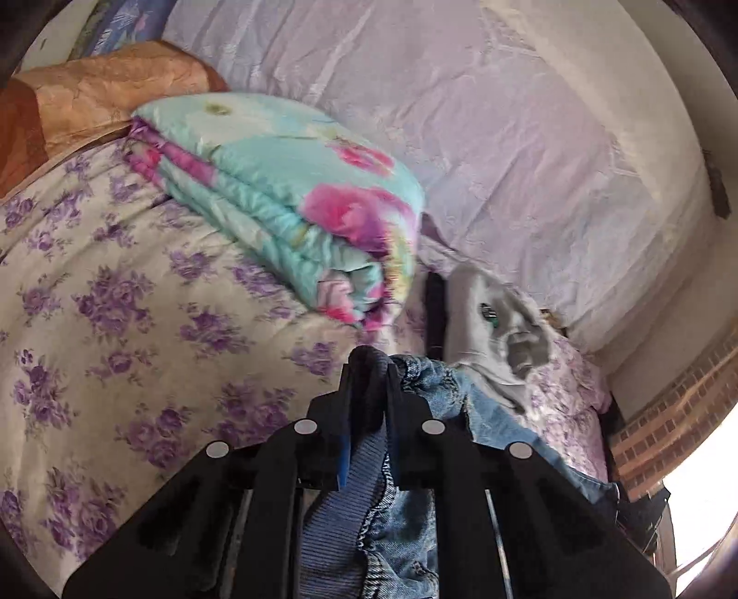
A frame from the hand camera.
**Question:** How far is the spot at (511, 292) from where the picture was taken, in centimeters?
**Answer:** 47.9 cm

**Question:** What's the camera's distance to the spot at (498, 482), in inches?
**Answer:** 2.4 in

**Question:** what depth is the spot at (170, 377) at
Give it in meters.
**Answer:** 0.164 m

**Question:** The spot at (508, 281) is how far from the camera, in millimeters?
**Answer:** 695 mm

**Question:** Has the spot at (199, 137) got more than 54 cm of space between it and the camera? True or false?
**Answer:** False

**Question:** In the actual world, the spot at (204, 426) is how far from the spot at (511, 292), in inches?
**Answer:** 20.0 in

